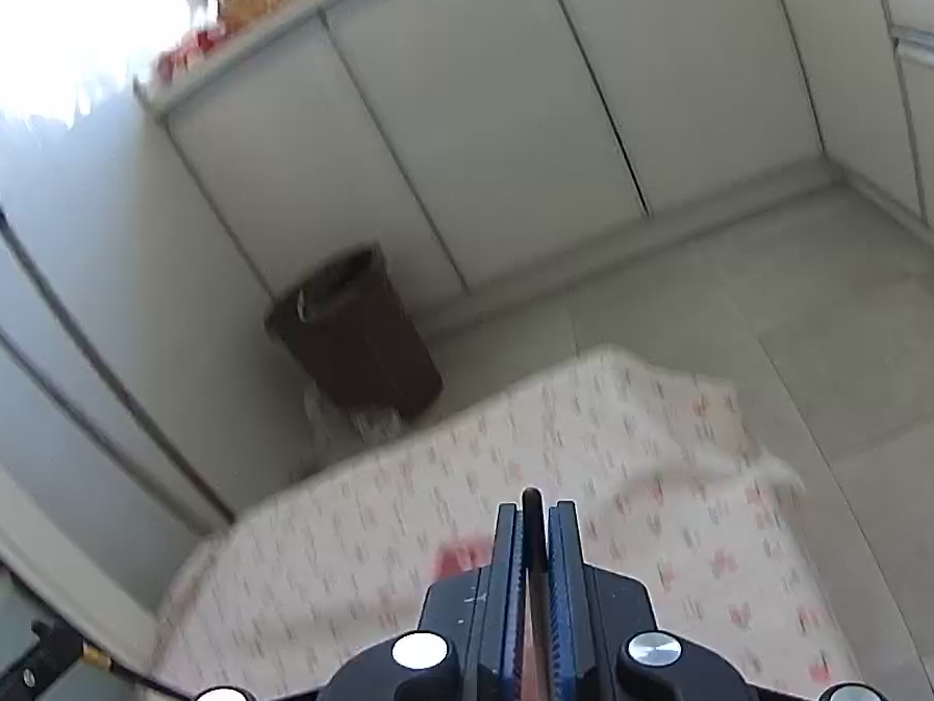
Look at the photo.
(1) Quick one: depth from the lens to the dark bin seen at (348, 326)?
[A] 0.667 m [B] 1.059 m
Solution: B
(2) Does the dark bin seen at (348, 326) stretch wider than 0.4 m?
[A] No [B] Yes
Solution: A
